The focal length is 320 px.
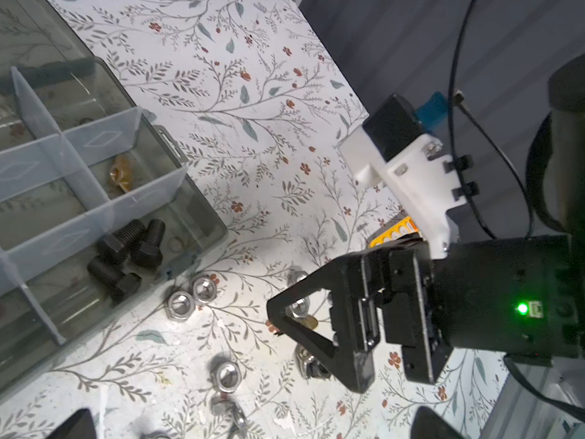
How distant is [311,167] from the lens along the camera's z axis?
17.85 inches

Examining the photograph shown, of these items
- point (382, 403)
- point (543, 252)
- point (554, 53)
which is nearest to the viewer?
point (543, 252)

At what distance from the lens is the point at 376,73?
61.2cm

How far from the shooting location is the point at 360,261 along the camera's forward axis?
0.541ft

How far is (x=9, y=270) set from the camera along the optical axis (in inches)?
6.96

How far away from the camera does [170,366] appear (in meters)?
0.251

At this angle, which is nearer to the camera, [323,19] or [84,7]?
[84,7]

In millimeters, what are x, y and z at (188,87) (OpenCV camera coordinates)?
(-131, -152, 394)

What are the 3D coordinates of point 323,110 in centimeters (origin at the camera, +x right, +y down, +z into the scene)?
(4.4, -15.7, 52.3)

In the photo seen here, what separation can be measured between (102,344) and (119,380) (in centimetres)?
3.0

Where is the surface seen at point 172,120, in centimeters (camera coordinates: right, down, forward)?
(-13.9, -10.6, 36.0)

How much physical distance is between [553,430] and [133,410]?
56.8cm

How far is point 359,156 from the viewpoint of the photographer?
8.24 inches

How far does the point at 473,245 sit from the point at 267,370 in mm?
202

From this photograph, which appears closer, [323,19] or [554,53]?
[554,53]

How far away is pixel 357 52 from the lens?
24.66 inches

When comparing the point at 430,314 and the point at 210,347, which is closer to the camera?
the point at 430,314

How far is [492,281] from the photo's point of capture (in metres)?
0.176

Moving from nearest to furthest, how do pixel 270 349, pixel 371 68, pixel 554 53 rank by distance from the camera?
pixel 270 349 < pixel 554 53 < pixel 371 68

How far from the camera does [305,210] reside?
1.355 ft

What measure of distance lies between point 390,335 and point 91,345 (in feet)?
0.713

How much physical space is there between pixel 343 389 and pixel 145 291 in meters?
0.228

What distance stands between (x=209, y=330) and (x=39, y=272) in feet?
0.472
